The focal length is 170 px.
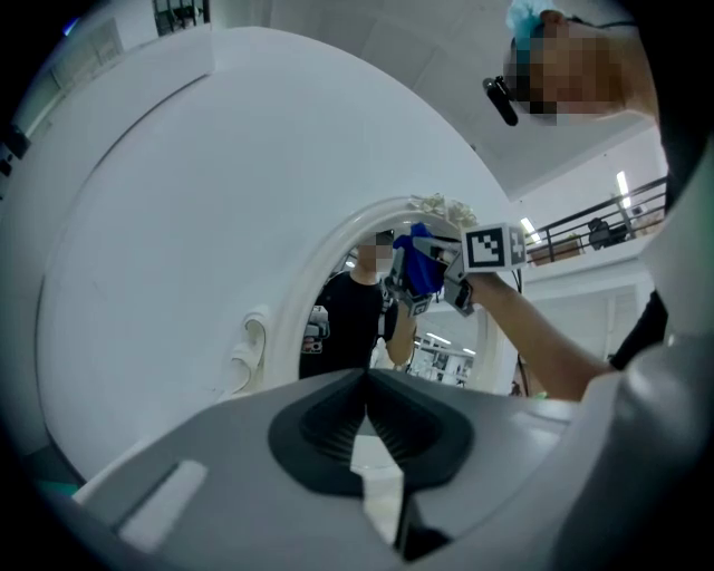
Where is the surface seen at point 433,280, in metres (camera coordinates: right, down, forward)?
(0.150, -0.009, 0.334)

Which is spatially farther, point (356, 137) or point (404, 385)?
point (356, 137)

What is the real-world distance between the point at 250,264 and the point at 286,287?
0.068 meters

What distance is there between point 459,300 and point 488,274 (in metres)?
0.073

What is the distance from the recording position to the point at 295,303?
0.241 m

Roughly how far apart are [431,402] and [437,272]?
0.994 feet

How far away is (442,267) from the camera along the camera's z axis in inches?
12.19

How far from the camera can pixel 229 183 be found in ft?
0.774

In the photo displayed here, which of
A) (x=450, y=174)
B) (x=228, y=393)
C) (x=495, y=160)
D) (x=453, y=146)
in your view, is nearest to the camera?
(x=228, y=393)

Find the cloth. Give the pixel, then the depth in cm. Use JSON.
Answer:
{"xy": [418, 262], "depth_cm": 34.2}

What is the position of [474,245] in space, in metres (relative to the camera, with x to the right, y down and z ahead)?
(0.156, -0.054, 0.203)

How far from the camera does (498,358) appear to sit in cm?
36.4

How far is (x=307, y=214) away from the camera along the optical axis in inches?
10.87

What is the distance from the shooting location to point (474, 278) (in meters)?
0.236

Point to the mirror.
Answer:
(368, 325)

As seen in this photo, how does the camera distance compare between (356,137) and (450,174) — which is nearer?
(356,137)

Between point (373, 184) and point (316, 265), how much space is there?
223mm

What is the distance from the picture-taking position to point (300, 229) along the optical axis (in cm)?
26.9

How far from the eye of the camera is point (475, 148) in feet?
8.961
